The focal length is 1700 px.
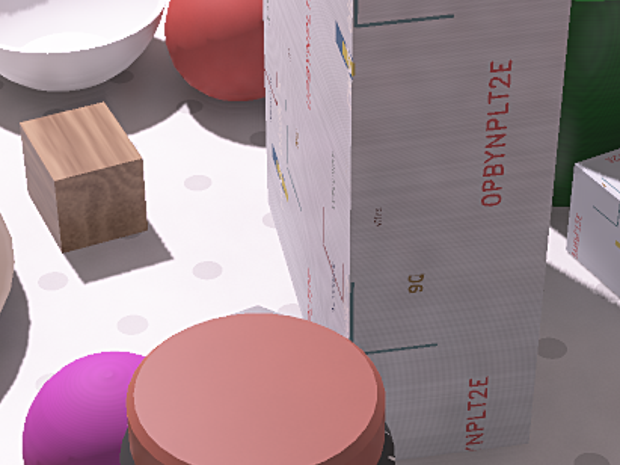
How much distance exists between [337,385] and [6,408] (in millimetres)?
204

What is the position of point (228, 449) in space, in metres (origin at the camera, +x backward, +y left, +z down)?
(-0.386, 0.019, 0.049)

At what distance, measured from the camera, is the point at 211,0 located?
69.6cm

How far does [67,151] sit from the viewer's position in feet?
2.102

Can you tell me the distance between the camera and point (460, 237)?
505mm

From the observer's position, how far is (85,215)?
0.640 meters

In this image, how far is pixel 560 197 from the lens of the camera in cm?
66.5

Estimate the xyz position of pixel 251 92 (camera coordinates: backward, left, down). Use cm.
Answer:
(-71.2, 2.5, -5.9)

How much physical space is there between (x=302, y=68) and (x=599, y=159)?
0.439 feet

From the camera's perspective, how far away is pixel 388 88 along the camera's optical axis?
0.469 meters

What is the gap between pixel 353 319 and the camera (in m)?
0.516

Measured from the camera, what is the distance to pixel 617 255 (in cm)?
61.5
